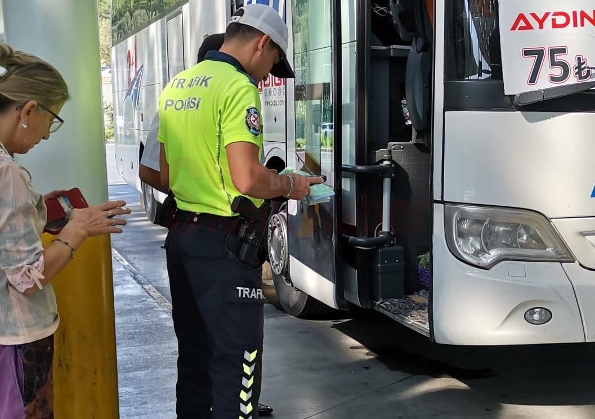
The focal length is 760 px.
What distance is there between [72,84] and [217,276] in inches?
38.9

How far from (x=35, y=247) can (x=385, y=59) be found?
2.85 m

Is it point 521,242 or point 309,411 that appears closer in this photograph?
point 521,242

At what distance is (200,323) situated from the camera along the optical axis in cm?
322

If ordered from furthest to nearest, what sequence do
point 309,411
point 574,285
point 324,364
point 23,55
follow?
point 324,364 → point 309,411 → point 574,285 → point 23,55

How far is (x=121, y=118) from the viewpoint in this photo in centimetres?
1312

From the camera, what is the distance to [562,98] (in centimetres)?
350

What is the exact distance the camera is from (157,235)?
35.0 ft

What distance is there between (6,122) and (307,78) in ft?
9.50

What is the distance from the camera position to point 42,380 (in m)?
2.49

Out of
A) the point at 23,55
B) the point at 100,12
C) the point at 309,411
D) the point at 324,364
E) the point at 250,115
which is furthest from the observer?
the point at 100,12

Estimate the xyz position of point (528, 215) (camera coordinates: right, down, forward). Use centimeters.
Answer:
(108, 3, 355)

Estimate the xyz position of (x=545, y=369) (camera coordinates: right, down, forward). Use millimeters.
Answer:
(1570, 1011, 4832)

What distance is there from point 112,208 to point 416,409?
2.36 metres

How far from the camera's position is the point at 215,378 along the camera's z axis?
9.87 ft

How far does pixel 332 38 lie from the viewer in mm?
4359

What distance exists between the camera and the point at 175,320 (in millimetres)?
3285

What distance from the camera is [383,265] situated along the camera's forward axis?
4.51 m

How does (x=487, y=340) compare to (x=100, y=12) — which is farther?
(x=100, y=12)

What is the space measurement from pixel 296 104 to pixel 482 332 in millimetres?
2238

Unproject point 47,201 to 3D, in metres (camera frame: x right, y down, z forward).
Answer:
(-0.89, -0.03, 2.72)

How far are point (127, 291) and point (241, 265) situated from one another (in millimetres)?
4614

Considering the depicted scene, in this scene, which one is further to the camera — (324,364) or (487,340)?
(324,364)
